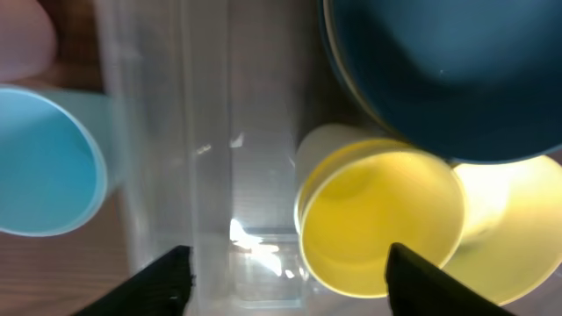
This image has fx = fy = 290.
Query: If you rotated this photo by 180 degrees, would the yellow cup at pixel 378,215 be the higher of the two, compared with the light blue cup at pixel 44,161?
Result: Yes
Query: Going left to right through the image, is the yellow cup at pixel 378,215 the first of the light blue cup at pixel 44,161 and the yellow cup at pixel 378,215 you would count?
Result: No
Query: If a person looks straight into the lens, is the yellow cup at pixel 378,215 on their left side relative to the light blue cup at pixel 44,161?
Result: Yes
